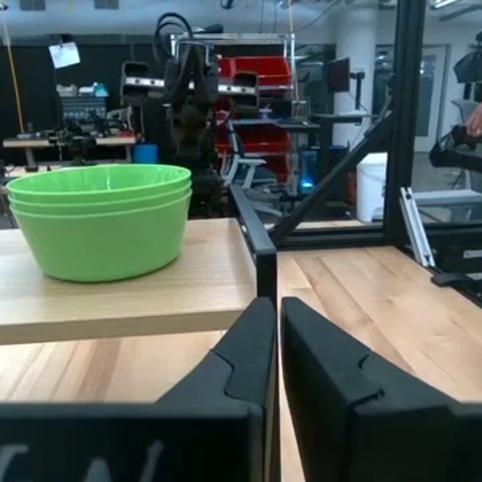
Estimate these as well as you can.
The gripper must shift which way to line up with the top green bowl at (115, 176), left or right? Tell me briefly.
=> To grasp the top green bowl at (115, 176), the jaws have to slide left.
